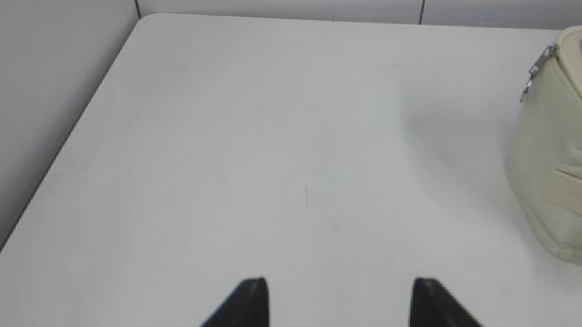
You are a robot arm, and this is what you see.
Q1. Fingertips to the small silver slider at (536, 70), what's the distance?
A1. 0.38 meters, roughly.

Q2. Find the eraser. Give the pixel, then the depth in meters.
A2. There isn't an eraser in this view.

